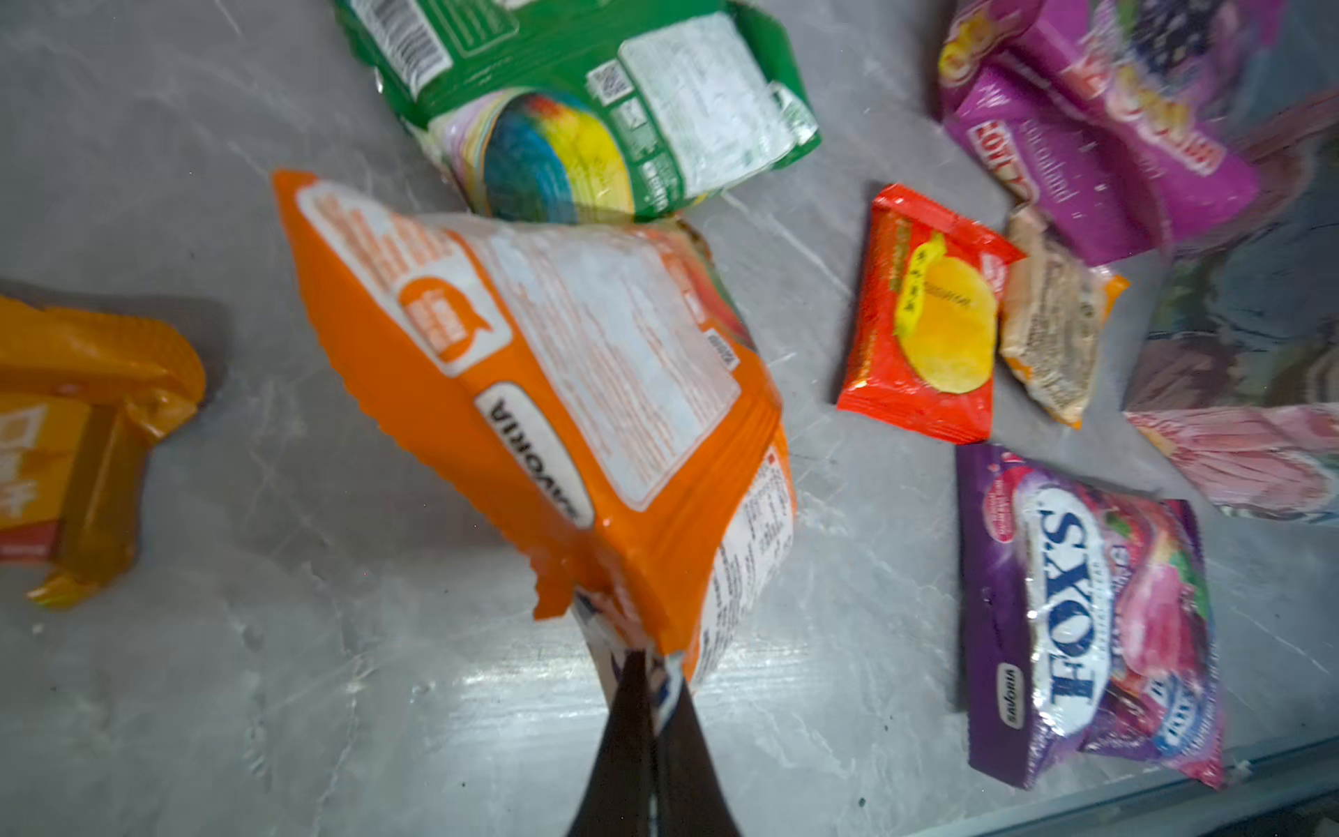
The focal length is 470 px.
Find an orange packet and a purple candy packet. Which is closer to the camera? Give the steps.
Orange packet: pixel (100, 376), depth ≈ 13.4 cm
Purple candy packet: pixel (1085, 591), depth ≈ 20.3 cm
Comparison: 13.4 < 20.3
Closer: orange packet
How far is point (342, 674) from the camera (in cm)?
15.7
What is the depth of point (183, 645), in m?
0.146
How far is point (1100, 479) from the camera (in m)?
0.267
